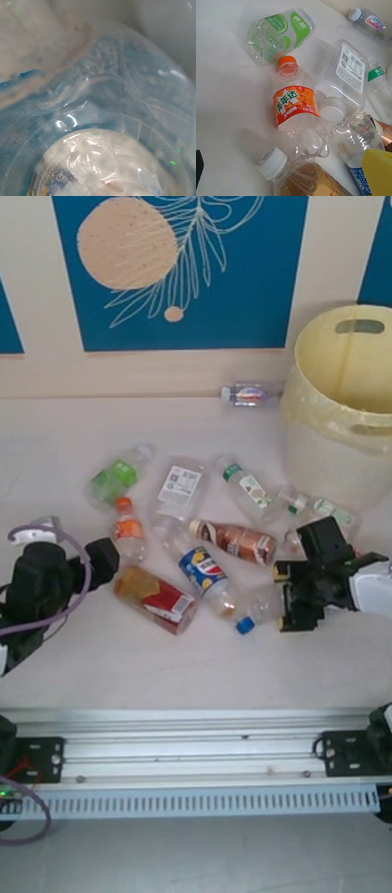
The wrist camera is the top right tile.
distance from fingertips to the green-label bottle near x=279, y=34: 0.178 meters
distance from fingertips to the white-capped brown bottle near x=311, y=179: 0.078 meters
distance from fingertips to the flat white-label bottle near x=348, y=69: 0.238 meters
